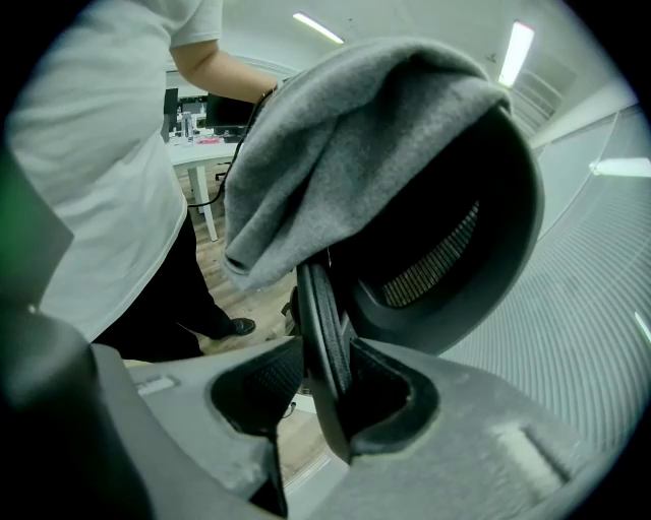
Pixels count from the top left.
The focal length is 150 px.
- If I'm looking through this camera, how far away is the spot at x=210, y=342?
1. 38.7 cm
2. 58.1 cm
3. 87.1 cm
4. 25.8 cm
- 3.
